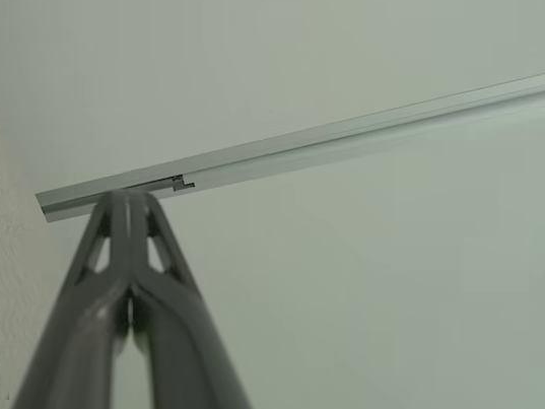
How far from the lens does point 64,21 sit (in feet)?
1.979

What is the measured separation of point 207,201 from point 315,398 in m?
0.565

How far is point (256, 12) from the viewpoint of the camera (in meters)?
0.661

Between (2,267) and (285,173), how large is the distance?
1.842ft

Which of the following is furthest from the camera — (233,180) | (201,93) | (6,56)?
(233,180)

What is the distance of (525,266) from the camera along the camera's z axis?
1.044 metres

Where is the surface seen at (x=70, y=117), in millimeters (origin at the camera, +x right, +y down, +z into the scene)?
(-291, -128, 680)

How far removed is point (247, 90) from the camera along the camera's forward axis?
722 mm

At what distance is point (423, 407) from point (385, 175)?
63.5cm

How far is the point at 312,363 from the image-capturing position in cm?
109.0

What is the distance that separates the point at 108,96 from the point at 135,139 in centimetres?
8.1

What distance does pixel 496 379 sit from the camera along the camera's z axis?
1.225 metres

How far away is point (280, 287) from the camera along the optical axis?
962 mm

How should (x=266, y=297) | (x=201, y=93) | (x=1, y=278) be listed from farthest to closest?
(x=266, y=297) → (x=201, y=93) → (x=1, y=278)

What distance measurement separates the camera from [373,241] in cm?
94.3

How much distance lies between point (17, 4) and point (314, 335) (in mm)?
807

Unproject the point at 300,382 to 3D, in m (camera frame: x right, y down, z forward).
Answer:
(0.053, 0.371, 1.115)

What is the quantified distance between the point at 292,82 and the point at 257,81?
0.051 meters

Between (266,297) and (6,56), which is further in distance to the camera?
(266,297)

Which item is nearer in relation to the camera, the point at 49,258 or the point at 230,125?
the point at 49,258

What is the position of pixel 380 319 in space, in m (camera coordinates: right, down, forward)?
(0.197, 0.218, 1.054)

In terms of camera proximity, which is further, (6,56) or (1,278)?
(6,56)

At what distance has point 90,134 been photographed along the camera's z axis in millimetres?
703
